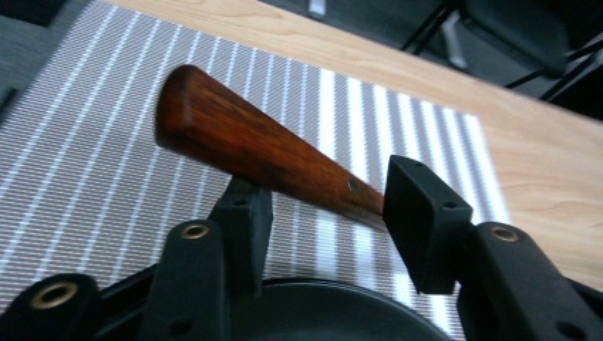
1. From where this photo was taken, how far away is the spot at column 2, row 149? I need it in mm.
137
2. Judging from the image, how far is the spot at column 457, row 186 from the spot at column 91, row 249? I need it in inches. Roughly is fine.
9
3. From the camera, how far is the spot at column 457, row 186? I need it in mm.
221
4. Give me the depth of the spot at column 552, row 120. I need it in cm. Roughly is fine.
32
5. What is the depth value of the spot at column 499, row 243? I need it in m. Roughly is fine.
0.07
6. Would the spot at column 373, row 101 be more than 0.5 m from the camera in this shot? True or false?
false
